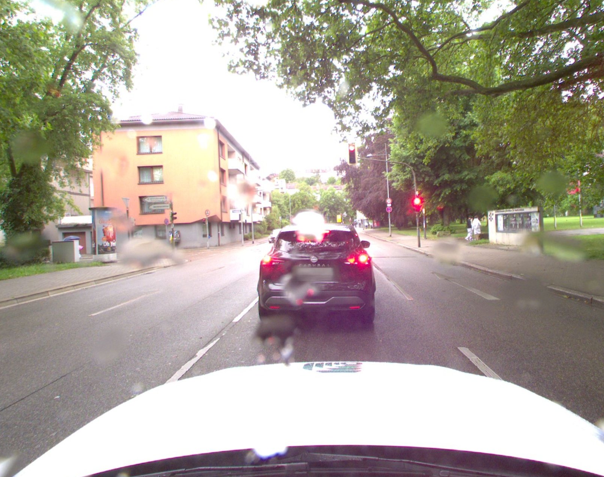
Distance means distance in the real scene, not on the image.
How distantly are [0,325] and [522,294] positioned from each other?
34.0 ft

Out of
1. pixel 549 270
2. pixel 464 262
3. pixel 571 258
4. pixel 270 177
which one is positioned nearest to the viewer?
pixel 549 270

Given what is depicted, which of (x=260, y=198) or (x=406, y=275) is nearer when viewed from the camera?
(x=406, y=275)

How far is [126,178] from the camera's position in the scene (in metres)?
34.7

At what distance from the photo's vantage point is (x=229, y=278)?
11581 millimetres

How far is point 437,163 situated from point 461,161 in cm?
207

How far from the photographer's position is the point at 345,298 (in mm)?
5182

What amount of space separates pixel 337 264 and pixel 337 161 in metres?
63.3

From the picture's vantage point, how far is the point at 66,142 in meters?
15.3

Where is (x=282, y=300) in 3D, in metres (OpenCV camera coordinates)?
(-0.27, 0.87, 5.31)

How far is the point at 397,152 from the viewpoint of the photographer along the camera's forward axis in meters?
30.9

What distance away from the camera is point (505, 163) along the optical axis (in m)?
28.4

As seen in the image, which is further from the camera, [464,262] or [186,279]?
[464,262]

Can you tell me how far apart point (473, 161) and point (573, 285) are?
31249 mm

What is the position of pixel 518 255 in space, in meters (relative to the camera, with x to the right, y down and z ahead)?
(8.36, 0.64, 13.45)

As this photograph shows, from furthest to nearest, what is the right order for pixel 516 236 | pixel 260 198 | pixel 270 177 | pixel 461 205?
pixel 270 177, pixel 260 198, pixel 461 205, pixel 516 236

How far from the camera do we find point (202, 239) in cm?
3530

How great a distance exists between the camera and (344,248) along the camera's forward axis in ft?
17.3

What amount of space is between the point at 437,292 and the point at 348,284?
12.3ft

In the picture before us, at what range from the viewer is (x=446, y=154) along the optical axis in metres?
31.4

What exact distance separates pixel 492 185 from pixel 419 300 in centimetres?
2406

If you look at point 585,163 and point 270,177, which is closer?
point 585,163

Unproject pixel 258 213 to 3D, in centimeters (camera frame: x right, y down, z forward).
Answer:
(-642, -377, 5569)
